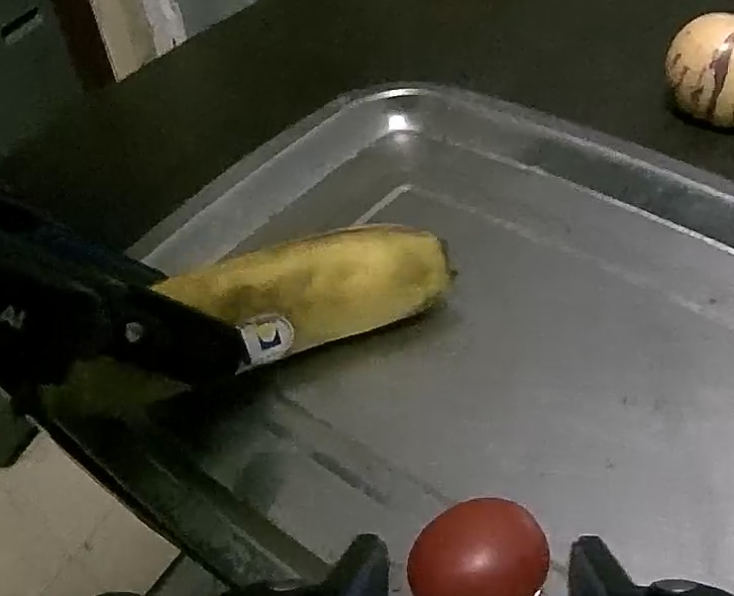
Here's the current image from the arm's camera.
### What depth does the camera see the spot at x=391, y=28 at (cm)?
44.4 centimeters.

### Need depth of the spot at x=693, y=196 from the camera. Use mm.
277 millimeters.

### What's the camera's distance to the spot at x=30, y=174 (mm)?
396 millimeters.

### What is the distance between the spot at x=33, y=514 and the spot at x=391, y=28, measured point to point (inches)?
41.8 inches.

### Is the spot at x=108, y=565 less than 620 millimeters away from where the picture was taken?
No.

